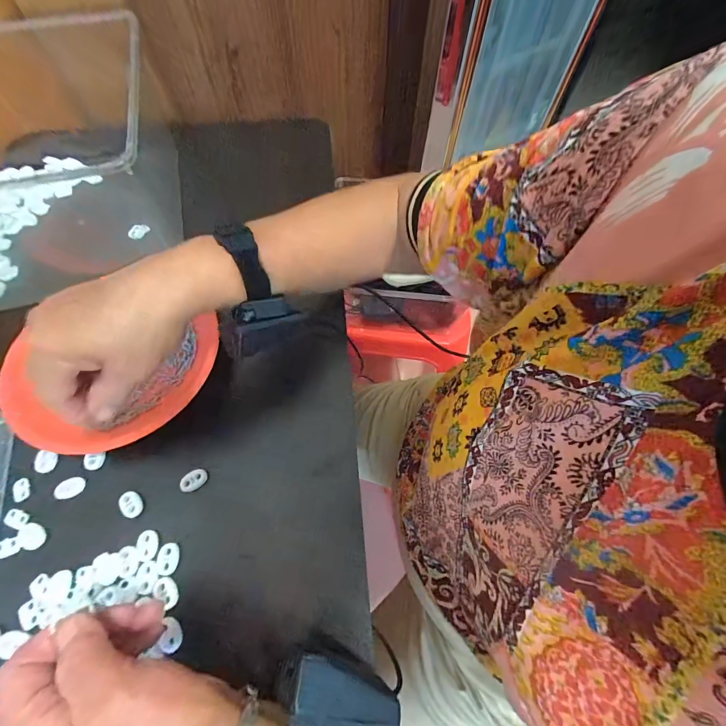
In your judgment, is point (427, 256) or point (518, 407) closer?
point (518, 407)

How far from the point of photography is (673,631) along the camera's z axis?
0.483 ft

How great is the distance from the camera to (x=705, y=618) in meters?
0.140

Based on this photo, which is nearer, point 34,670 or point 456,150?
point 34,670

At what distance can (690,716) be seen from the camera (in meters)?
0.137

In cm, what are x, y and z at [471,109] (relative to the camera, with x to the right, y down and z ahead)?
(25.1, -58.8, 77.6)

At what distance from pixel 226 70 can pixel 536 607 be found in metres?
0.754

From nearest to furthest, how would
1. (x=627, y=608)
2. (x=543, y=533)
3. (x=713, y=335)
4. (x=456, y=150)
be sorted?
(x=713, y=335)
(x=627, y=608)
(x=543, y=533)
(x=456, y=150)

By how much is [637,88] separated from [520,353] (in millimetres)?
148

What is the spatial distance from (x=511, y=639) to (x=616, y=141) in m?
0.275

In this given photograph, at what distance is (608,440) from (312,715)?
0.693ft

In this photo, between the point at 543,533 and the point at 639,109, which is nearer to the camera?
the point at 639,109

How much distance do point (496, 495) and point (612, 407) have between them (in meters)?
0.094

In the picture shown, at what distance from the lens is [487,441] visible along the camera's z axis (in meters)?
0.228

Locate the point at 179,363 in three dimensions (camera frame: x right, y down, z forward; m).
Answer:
(-0.189, 0.001, 0.347)

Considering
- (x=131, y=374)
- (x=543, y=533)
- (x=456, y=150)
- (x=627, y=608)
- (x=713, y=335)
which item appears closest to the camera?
(x=713, y=335)

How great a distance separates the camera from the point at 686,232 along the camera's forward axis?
144mm

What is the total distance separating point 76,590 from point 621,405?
1.285 feet

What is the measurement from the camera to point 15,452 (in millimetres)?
302

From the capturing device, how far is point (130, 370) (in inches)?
8.81

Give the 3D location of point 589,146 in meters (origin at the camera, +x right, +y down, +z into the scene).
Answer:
(0.116, -0.111, 0.172)

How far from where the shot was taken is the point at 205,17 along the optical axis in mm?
471

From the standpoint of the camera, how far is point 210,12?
468 mm
